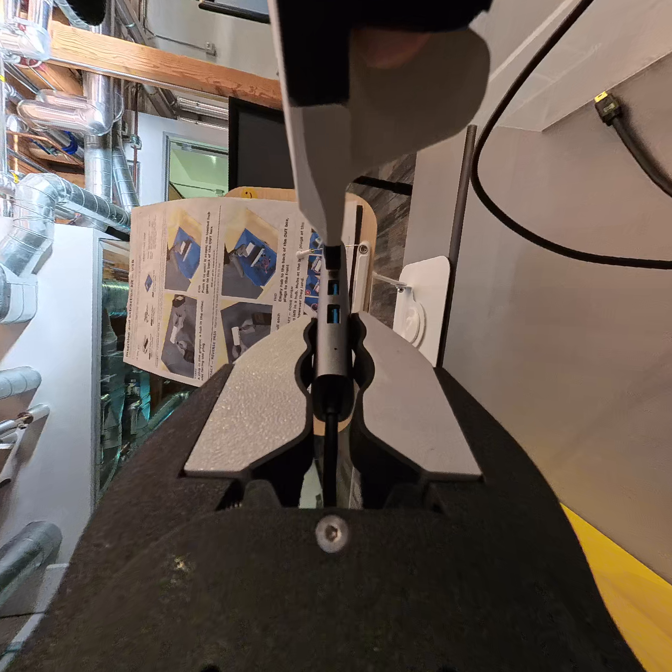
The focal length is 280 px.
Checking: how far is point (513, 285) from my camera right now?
From the look of it, point (513, 285) is 299 mm from the camera.

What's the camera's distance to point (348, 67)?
From the look of it, point (348, 67) is 66 mm from the camera.

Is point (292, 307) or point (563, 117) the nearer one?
Of point (292, 307) and point (563, 117), the lower depth value goes to point (563, 117).

